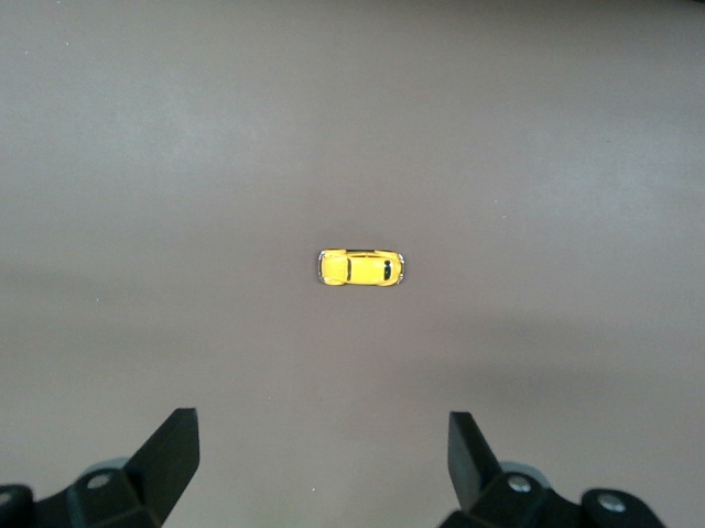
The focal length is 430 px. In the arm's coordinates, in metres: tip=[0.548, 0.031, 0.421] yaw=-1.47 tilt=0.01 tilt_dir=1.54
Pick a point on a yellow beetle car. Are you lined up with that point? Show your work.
Yellow beetle car: pixel (342, 266)
Spot straight below the gripper: (347, 277)
Error right in the image ≈ -0.007 m
Error up in the image ≈ 0.014 m
Image right, in the arm's axes = (cos(yaw), sin(yaw)) = (cos(-1.47), sin(-1.47)) = (0.101, -0.995)
Image up, in the arm's axes = (-sin(yaw), cos(yaw)) = (0.995, 0.101)
Move = error right · image right + error up · image up = -0.007 · (0.101, -0.995) + 0.014 · (0.995, 0.101) = (0.013, 0.008) m
Goal = tip + move = (0.548, 0.031) + (0.013, 0.008) = (0.561, 0.039) m
Length of the move = √(0.013² + 0.008²) = 0.015 m
Lined up (within 0.02 m)? 0.015 < 0.02, so yes
